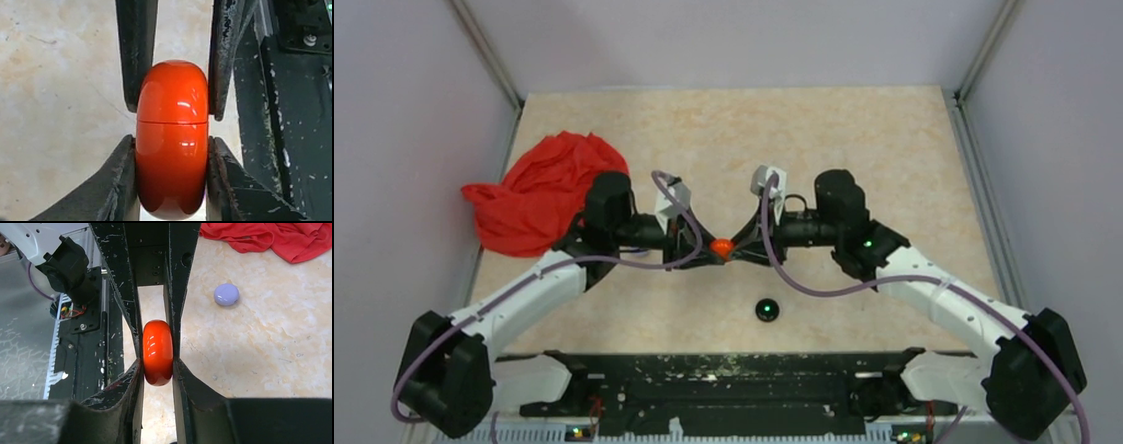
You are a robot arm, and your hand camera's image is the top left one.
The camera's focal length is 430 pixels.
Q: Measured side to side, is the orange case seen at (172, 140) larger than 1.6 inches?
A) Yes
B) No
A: B
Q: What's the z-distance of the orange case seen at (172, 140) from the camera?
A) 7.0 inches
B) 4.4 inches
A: B
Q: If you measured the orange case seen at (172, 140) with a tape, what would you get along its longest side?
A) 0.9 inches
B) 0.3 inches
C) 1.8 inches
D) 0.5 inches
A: C
